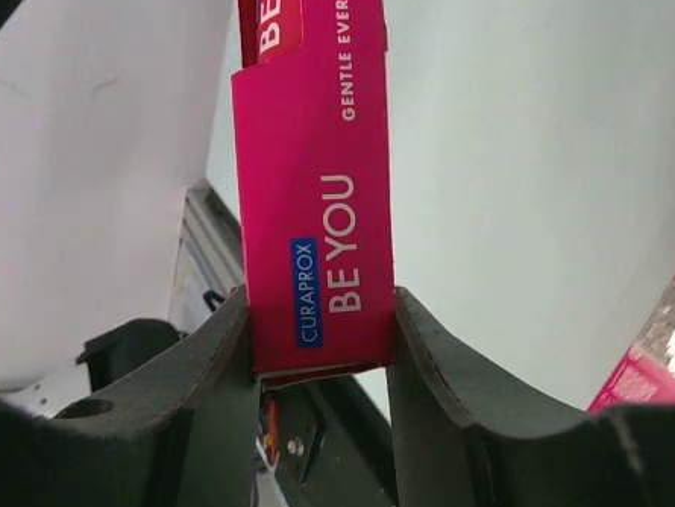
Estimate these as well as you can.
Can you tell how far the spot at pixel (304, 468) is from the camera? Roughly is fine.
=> around 47 cm
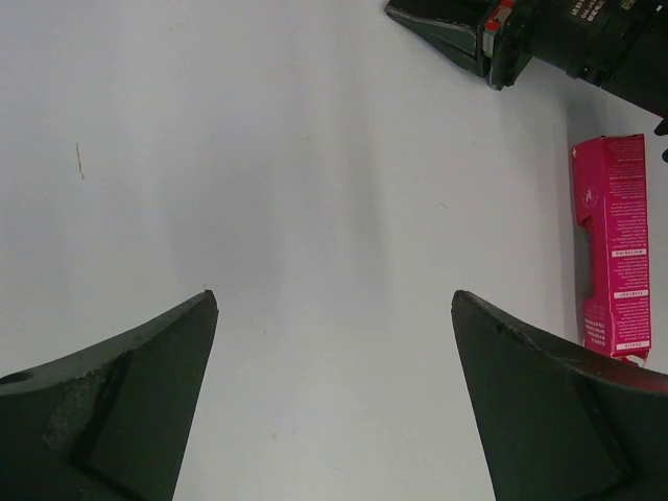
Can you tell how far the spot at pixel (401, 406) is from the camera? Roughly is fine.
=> around 31 cm
